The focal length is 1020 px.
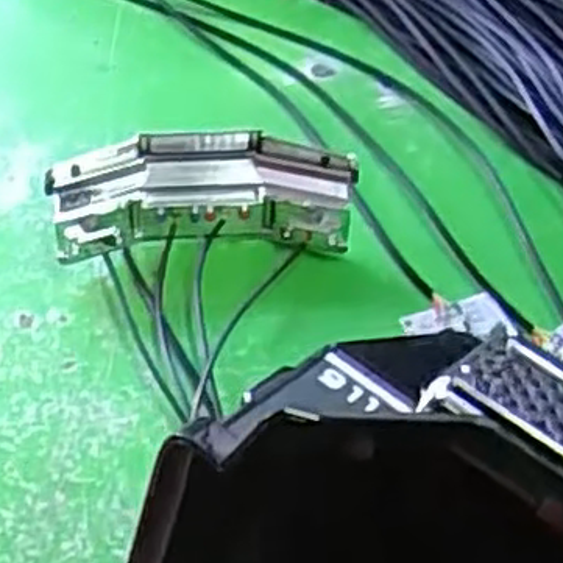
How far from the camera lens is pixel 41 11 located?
1.419ft

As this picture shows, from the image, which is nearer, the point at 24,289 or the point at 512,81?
the point at 24,289

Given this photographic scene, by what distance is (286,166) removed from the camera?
13.41 inches

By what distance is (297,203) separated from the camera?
0.34 metres

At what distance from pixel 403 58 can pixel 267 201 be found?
4.09 inches

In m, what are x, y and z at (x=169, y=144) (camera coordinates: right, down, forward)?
(-0.037, -0.046, 0.338)

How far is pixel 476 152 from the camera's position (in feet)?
1.23

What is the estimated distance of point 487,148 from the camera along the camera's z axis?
37.2 centimetres

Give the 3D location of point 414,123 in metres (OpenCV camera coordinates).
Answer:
(0.049, -0.058, 0.379)

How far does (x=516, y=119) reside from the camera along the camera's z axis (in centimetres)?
38.1

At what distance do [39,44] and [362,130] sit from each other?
14.2 cm

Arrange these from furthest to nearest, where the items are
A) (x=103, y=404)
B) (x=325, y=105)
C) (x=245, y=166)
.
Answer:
(x=325, y=105)
(x=245, y=166)
(x=103, y=404)

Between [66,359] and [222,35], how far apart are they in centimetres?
16.6

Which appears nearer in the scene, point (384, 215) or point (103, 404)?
point (103, 404)

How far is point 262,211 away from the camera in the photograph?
1.119 ft

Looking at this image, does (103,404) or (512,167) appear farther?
(512,167)

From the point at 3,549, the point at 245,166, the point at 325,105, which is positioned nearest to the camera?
the point at 3,549

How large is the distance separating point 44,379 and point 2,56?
164mm

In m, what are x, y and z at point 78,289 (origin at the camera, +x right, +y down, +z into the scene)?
(-0.066, 0.003, 0.331)

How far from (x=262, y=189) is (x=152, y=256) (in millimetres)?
44

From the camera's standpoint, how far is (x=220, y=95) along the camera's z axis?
1.290 feet

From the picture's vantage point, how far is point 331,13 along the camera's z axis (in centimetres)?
41.8

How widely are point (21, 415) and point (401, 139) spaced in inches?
6.56
